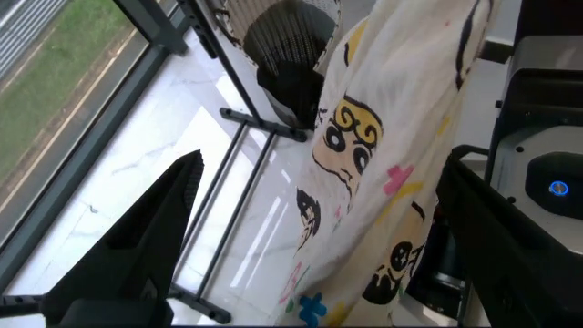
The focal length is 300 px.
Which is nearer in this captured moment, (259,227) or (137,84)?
(259,227)

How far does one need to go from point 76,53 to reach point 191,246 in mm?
942

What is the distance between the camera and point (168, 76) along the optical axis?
4.912ft

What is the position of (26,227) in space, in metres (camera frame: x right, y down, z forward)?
(-1.110, 0.267, 1.248)

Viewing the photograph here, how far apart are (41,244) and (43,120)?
0.53 metres

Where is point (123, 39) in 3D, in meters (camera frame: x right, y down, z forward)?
(-0.780, -0.591, 1.392)

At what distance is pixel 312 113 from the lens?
2.637 ft

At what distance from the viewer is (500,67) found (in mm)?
1209

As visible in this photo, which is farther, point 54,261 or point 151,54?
point 151,54

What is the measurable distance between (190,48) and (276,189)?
36.27 inches

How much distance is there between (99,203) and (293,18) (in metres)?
1.14

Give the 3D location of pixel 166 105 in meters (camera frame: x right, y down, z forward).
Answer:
(-0.591, -0.287, 1.431)

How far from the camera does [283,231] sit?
1.12 meters

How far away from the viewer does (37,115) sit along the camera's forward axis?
3.891 ft

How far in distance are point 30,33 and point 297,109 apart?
106.1 centimetres

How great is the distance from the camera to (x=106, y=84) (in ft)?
4.55

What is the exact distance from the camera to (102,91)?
1387mm

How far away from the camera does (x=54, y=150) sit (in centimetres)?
128.3

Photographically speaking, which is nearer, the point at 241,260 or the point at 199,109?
the point at 241,260

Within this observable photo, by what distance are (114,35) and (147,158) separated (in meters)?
0.59

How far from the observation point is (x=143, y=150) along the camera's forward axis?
4.447 ft
